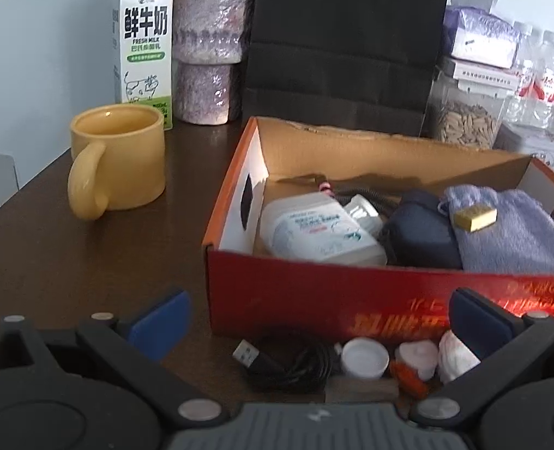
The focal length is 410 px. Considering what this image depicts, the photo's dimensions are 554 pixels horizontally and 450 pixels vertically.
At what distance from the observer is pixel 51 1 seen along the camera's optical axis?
0.587 m

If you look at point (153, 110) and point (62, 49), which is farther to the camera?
point (62, 49)

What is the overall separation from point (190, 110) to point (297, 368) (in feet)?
1.463

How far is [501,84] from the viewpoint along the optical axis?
0.447 metres

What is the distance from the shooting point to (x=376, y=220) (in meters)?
0.306

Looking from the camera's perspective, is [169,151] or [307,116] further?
[307,116]

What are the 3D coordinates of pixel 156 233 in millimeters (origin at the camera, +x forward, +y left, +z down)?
(345, 105, 9)

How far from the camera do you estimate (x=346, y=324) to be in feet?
0.786

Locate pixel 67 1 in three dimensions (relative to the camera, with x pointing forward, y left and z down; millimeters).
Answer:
(586, 394, -390)

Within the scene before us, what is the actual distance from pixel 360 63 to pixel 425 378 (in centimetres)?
41.5

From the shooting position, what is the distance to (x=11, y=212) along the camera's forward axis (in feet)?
1.131

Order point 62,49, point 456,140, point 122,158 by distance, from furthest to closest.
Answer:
point 62,49 → point 456,140 → point 122,158

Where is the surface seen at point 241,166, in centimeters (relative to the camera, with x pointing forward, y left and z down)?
(31.6, 2.8, -4.5)

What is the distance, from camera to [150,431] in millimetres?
56

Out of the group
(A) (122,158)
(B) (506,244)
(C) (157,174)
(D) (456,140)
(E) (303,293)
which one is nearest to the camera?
(E) (303,293)

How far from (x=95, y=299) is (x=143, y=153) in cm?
14.4

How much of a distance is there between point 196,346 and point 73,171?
6.75 inches

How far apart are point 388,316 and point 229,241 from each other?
108mm

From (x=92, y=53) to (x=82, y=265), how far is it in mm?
509

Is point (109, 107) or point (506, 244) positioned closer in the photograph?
point (506, 244)

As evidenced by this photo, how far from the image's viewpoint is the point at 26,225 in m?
0.333

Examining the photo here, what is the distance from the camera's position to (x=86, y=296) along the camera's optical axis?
0.273 meters

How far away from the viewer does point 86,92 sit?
0.677 metres
